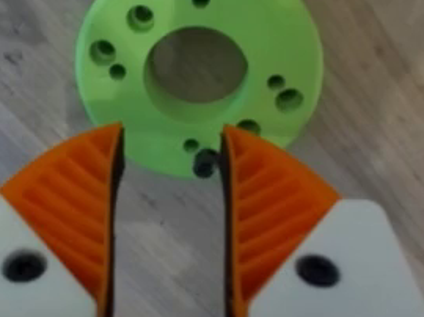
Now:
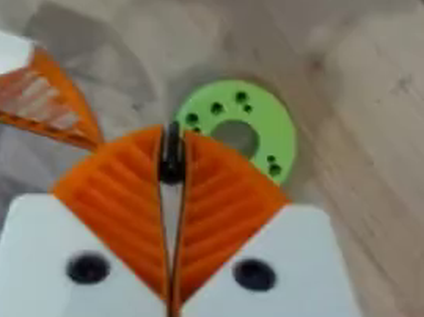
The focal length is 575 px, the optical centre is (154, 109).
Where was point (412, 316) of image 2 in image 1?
out of view
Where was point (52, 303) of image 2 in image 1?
on the gripper
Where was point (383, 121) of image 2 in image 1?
out of view
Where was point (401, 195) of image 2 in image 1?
out of view
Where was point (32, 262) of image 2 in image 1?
on the gripper
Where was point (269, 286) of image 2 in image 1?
on the gripper
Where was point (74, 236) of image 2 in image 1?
on the gripper
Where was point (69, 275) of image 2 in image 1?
on the gripper
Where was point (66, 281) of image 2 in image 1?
on the gripper
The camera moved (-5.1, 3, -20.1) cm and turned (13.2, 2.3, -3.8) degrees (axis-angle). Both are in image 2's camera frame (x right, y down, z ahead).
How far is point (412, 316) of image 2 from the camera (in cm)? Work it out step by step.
Same point in image 1: out of view, so can't triangulate
Depth by eye ≈ 45.0 cm
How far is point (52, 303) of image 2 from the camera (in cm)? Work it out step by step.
Same point in image 1: it moves with the camera, so can't triangulate
Depth by eye ≈ 10.8 cm
